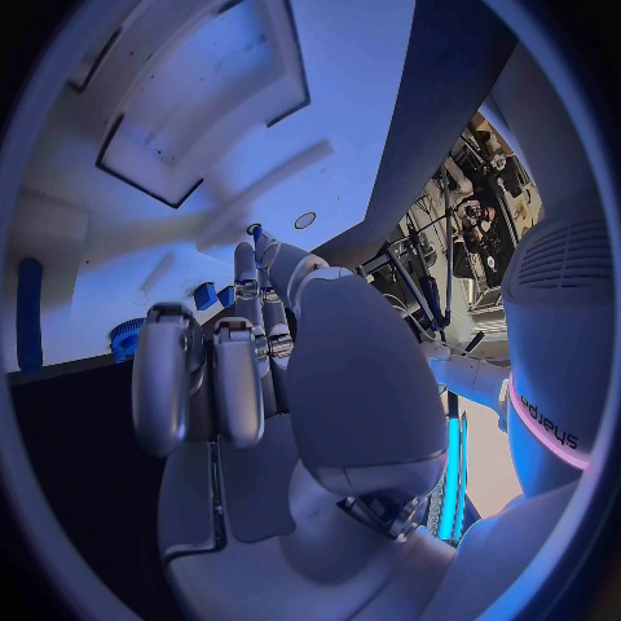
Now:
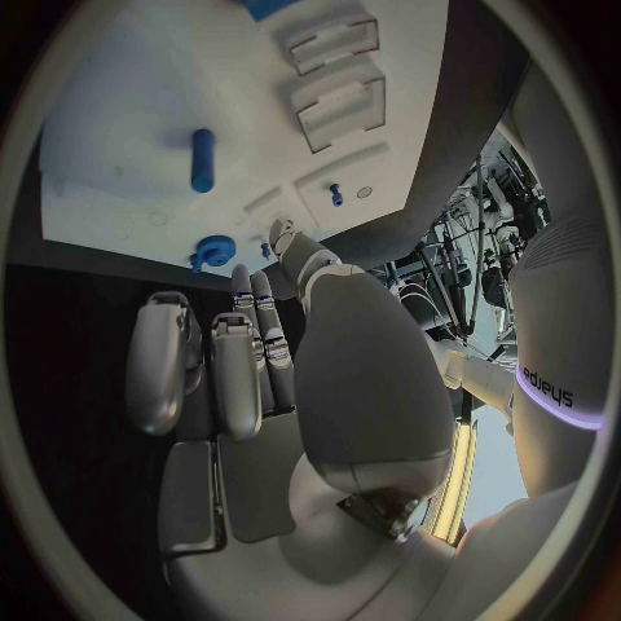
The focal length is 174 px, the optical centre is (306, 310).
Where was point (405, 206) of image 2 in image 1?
[366, 217]
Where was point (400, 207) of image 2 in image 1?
[360, 220]
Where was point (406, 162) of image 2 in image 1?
[364, 164]
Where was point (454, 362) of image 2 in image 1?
[437, 366]
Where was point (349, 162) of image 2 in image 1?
[268, 187]
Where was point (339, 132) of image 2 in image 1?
[216, 148]
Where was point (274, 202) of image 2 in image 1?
[177, 271]
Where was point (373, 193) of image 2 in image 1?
[318, 218]
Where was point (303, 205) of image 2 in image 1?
[219, 260]
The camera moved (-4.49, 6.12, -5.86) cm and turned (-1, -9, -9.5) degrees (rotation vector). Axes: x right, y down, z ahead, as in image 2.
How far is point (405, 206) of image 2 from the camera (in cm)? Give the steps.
Same point in image 1: (366, 217)
Lens distortion: too large to triangulate
Estimated depth ≈ 28.1 cm
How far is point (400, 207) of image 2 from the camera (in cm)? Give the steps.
Same point in image 1: (360, 220)
Lens distortion: too large to triangulate
Estimated depth ≈ 27.8 cm
